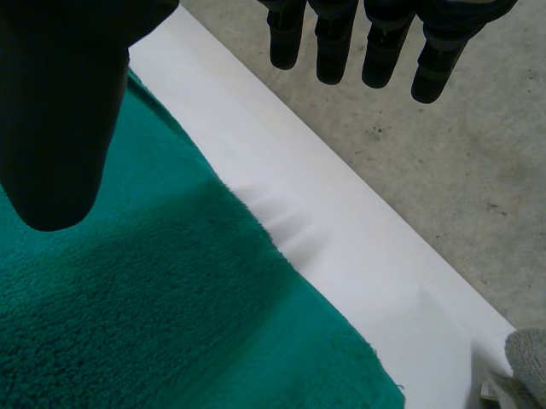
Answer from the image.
Query: Is it the case that point 204,89 is closer to the camera than point 396,294?
[1] No
[2] Yes
Result: 1
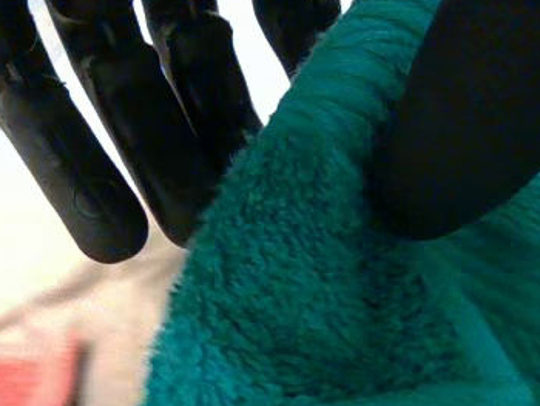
Query: Is it the case that point 3,394 is closer to the camera than point 25,315?
[1] No
[2] Yes
Result: 2
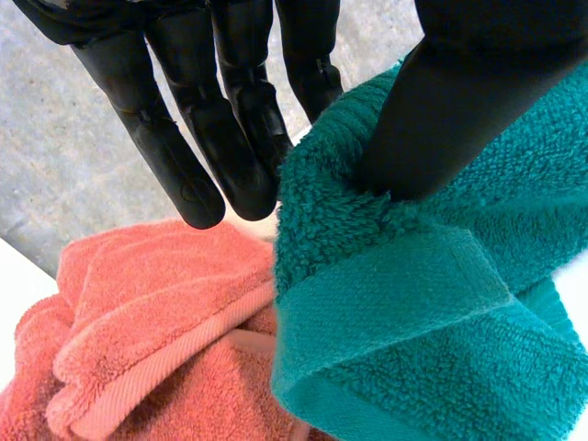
Query: Is it the case that point 151,234 is closer to the camera than point 142,345?
[1] Yes
[2] No
Result: 2
